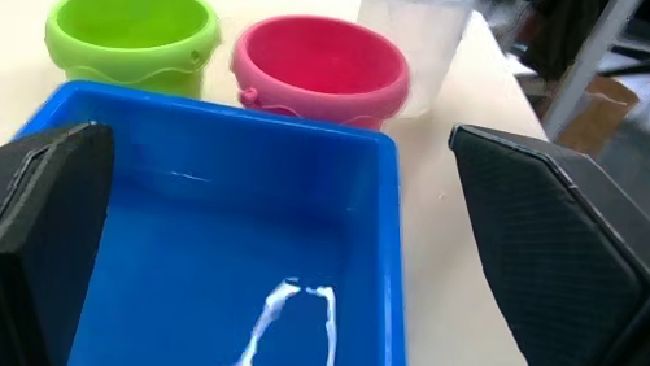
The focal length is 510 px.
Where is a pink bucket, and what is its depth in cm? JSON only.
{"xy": [299, 66], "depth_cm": 38.9}
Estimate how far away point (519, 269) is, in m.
0.077
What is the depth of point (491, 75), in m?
0.526
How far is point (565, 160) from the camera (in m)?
0.072
